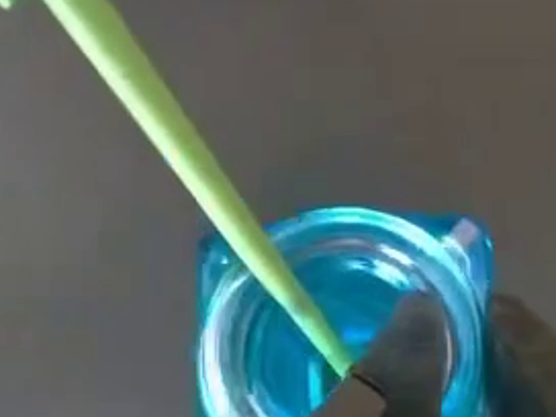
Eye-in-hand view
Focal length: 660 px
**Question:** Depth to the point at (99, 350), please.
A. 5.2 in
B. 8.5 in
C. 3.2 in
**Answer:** B.

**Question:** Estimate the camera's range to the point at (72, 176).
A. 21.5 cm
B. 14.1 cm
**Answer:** A.

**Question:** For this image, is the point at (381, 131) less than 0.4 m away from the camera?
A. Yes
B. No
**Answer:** A.

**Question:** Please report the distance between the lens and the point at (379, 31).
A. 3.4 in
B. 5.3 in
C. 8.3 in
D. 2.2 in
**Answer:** C.

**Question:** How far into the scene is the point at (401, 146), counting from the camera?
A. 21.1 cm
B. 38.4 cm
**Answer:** A.

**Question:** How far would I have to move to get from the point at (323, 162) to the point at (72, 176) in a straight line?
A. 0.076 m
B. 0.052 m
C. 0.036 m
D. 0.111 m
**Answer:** A.

